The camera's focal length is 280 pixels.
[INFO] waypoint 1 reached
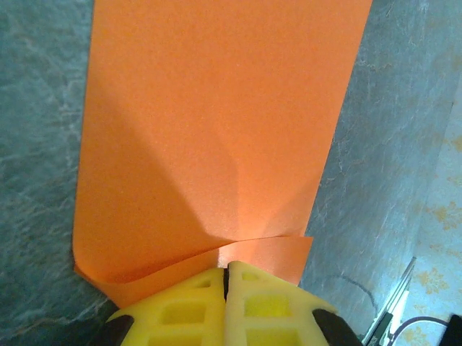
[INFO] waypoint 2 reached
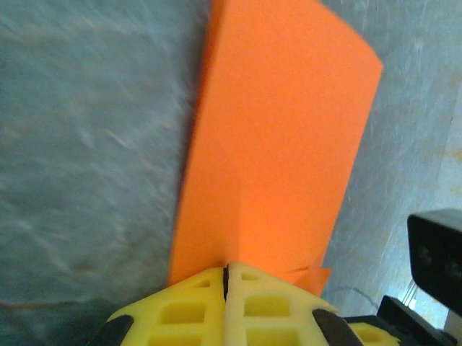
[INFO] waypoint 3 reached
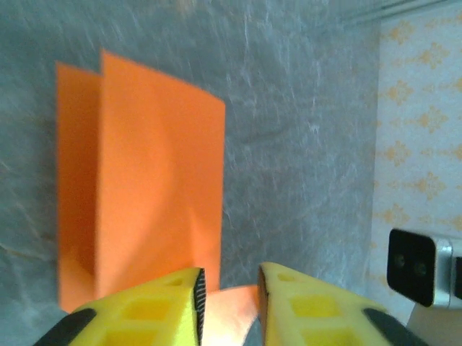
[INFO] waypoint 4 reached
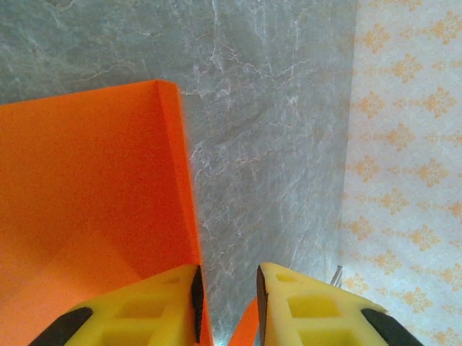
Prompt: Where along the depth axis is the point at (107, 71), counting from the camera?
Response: The camera sees the point at (107, 71) at a depth of 110 mm.

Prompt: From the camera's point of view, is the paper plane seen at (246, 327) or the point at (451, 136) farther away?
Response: Looking at the point at (451, 136) and the paper plane seen at (246, 327), the one further back is the point at (451, 136).

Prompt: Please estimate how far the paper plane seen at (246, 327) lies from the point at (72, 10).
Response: Taking depth into account, the paper plane seen at (246, 327) and the point at (72, 10) are 249 mm apart.

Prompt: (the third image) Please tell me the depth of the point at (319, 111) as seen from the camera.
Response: Along the camera's viewing axis, the point at (319, 111) is 330 mm out.

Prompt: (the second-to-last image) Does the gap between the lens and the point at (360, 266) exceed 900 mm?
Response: Nope.

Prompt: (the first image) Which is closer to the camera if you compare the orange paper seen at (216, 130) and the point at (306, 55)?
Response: Checking the orange paper seen at (216, 130) against the point at (306, 55), the one with less depth is the orange paper seen at (216, 130).

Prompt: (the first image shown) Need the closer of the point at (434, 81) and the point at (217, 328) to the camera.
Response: Of the point at (434, 81) and the point at (217, 328), the shallower in depth is the point at (217, 328).

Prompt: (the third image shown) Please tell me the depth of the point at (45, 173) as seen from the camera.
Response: The point at (45, 173) lies at roughly 106 mm from the camera.

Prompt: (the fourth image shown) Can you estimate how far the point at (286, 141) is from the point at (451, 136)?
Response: The straight-line distance between the point at (451, 136) and the point at (286, 141) is 464 mm.

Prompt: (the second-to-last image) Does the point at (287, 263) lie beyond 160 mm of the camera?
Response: Yep.

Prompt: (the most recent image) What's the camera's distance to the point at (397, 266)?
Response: The distance from the camera to the point at (397, 266) is 632 mm.

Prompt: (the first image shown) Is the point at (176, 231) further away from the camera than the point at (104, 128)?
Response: Yep.

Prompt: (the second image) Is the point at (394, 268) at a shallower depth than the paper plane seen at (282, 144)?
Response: Nope.

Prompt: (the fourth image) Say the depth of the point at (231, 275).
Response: By my estimate, the point at (231, 275) is 213 mm from the camera.

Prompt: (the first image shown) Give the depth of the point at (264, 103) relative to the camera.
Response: The estimated depth of the point at (264, 103) from the camera is 91 mm.

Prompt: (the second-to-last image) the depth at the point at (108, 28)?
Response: The point at (108, 28) lies at roughly 124 mm from the camera.

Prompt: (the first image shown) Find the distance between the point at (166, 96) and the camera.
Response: The distance from the camera to the point at (166, 96) comes out to 64 mm.

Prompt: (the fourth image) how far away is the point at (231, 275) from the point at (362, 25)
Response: The straight-line distance between the point at (362, 25) and the point at (231, 275) is 630 mm.

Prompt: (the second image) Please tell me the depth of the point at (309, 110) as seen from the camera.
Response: The distance from the camera to the point at (309, 110) comes out to 113 mm.

